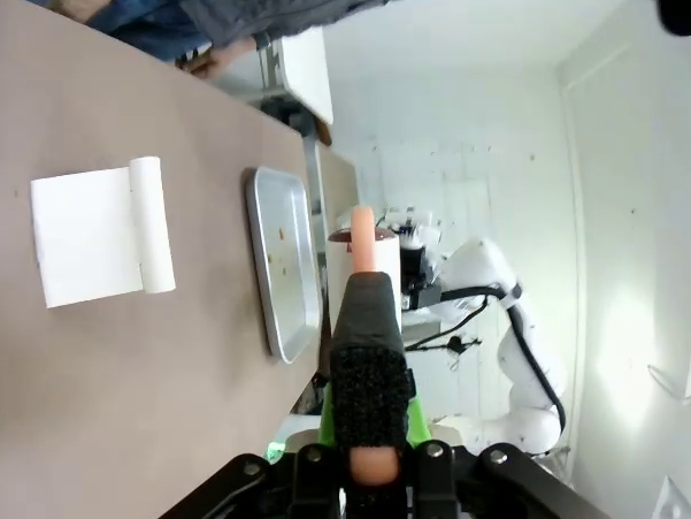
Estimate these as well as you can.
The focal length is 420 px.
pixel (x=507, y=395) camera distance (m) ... 3.75
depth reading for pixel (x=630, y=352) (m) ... 2.54
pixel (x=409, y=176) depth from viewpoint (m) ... 3.66
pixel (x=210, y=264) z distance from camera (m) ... 0.56
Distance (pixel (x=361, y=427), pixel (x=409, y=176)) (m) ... 3.69
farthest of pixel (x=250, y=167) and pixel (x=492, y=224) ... pixel (x=492, y=224)
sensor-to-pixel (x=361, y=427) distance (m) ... 0.10
